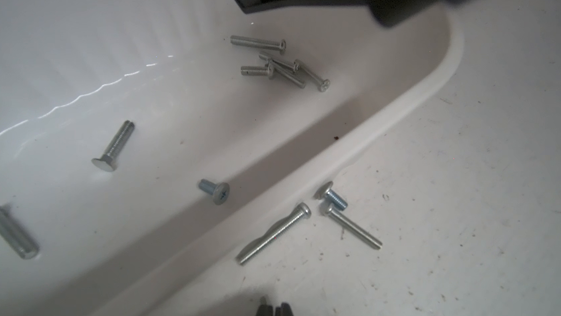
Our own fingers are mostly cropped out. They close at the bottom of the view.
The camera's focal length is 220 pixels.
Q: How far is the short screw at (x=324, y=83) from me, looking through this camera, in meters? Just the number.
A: 0.155
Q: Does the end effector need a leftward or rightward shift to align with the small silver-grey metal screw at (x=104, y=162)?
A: left
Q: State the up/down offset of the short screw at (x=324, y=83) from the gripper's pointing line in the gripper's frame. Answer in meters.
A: 0.077 up
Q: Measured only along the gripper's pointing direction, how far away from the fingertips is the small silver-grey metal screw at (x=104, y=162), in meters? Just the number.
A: 0.056
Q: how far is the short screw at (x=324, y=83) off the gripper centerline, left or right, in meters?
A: 0.034 right
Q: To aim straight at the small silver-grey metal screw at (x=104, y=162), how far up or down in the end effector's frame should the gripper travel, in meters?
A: 0.042 up
